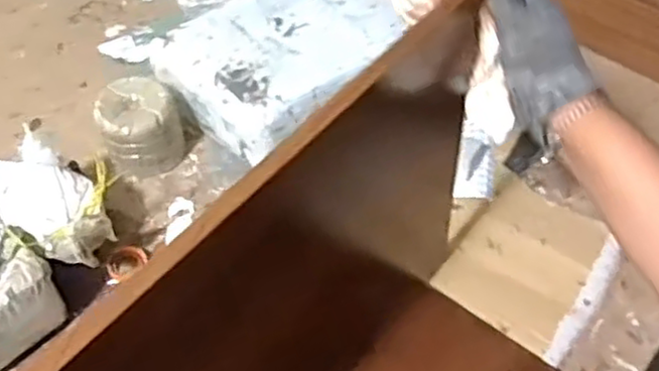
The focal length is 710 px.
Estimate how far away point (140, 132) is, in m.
0.782
